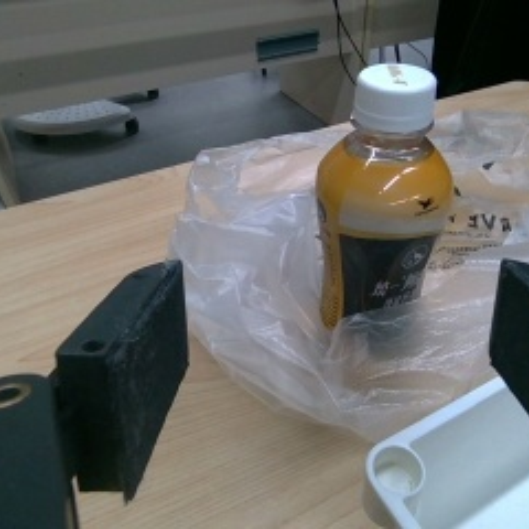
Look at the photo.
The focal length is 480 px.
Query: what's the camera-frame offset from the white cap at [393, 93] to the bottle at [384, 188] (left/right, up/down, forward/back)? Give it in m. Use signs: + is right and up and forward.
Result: +0.000, -0.032, +0.015
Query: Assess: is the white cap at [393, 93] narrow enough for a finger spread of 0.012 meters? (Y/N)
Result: N
